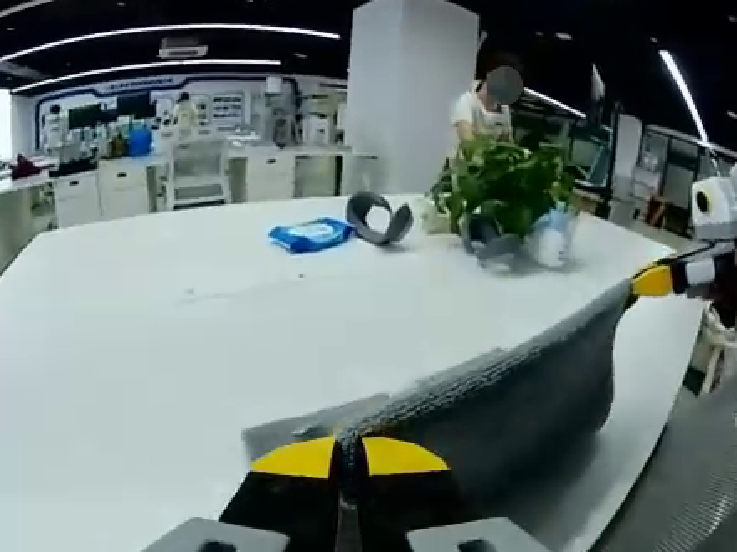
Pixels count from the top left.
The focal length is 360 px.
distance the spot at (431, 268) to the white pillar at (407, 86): 304 cm
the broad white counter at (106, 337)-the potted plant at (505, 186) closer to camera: The broad white counter
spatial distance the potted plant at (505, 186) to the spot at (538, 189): 8 cm
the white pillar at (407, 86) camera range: 312 cm
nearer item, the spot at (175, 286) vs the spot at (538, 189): The spot at (175, 286)
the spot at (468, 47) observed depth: 328 cm
